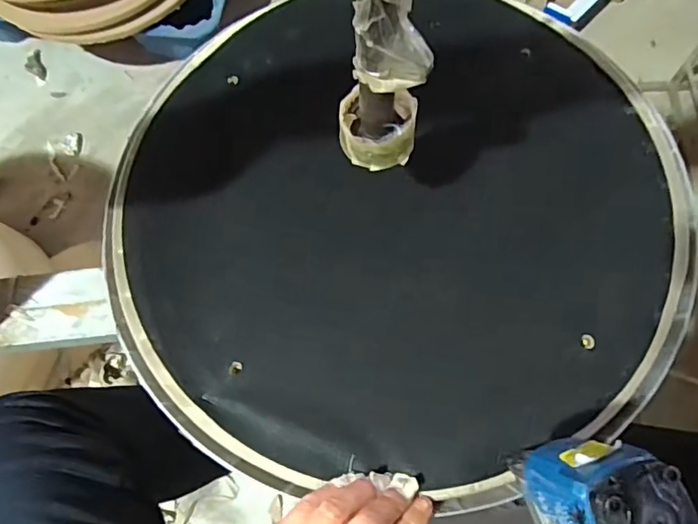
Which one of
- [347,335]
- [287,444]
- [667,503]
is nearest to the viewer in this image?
[667,503]

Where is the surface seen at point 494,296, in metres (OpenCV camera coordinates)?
(0.118, 0.029, 0.442)

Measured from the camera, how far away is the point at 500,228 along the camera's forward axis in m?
0.454

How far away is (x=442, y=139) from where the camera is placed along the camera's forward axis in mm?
474

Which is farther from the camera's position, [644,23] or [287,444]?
[644,23]

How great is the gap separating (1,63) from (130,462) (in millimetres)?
1145

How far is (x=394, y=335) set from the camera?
0.437 metres

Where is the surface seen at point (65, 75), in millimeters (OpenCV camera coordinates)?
(-668, -439, 1283)

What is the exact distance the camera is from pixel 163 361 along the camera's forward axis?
1.347ft

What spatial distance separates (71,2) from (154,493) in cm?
96.2

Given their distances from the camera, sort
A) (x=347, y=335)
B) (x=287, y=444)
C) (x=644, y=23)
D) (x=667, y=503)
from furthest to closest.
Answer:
(x=644, y=23) → (x=347, y=335) → (x=287, y=444) → (x=667, y=503)

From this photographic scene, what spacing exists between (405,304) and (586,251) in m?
0.149

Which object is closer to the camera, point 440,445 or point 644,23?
point 440,445

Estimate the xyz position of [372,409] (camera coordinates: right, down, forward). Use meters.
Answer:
(0.018, 0.113, 0.412)

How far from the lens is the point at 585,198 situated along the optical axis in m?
0.448

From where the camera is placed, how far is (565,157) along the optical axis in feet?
1.517

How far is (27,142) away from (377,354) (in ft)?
3.695

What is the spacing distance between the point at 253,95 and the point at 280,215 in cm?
12.1

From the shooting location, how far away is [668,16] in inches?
47.35

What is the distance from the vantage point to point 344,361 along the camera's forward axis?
1.402ft

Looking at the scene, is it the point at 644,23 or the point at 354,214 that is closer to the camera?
the point at 354,214

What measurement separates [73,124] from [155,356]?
1055mm

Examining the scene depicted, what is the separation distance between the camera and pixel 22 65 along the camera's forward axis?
49.49 inches
